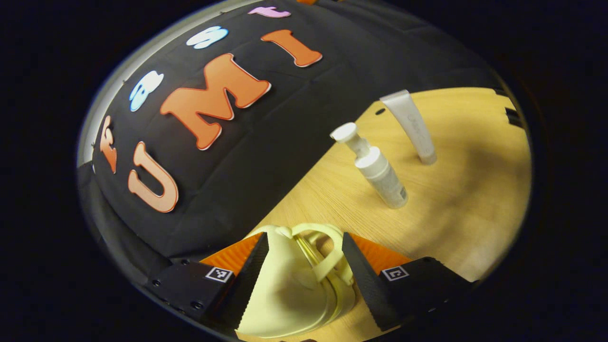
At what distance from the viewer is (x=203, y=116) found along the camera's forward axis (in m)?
0.48

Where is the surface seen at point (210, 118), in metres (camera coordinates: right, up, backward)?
(-0.383, 0.253, -0.499)

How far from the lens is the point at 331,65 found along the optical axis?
0.60 metres

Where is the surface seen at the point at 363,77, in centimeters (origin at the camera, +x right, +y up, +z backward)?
(35.3, 64.7, -67.7)

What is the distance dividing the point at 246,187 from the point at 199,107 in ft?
1.51

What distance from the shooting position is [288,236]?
270mm

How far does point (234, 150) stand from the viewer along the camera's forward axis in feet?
1.93

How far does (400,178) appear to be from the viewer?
304 millimetres

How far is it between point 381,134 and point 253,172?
0.55 m

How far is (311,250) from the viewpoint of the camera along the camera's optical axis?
25.3 centimetres

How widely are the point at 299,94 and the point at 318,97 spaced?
0.313 feet

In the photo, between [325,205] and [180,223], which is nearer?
[325,205]

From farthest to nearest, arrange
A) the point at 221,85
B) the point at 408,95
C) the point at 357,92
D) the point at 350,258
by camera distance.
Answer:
1. the point at 357,92
2. the point at 221,85
3. the point at 408,95
4. the point at 350,258

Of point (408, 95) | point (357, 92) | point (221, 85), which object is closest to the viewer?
point (408, 95)

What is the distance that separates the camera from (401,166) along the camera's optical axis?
1.061 feet

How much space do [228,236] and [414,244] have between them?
833 mm

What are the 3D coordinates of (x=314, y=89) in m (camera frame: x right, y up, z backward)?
(0.052, 0.456, -0.624)

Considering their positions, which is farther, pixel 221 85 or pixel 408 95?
pixel 221 85

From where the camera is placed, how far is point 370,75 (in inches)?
26.64

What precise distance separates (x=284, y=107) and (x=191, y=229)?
848mm

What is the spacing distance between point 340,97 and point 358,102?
127mm

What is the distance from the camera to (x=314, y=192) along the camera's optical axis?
568mm

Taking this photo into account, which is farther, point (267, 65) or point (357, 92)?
point (357, 92)
